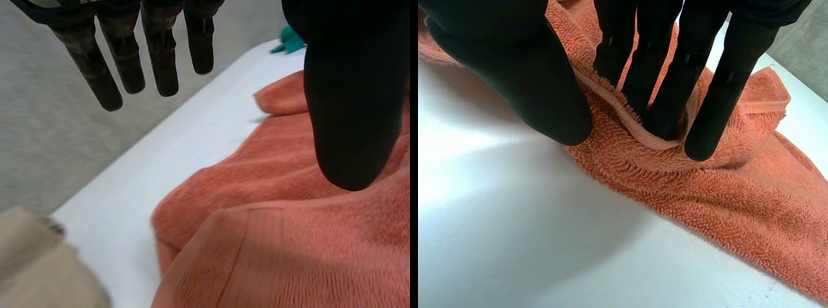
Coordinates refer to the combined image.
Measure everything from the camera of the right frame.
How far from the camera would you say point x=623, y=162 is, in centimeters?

13.7 centimeters

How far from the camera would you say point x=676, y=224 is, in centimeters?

13.7 centimeters

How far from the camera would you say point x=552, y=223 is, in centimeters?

11.9 centimeters

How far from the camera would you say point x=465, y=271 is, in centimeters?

9.9 centimeters

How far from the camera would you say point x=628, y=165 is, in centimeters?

13.8 centimeters

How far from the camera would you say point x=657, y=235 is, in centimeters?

13.4 centimeters

